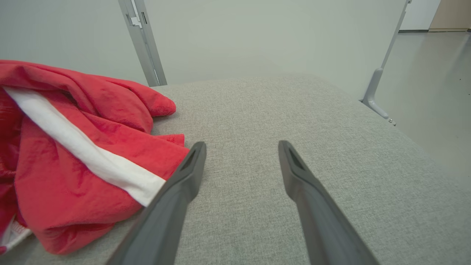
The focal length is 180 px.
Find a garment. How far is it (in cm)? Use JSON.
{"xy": [87, 164], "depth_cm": 15.1}
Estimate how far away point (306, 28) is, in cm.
67.2
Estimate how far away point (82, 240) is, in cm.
14.5
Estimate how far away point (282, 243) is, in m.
0.158
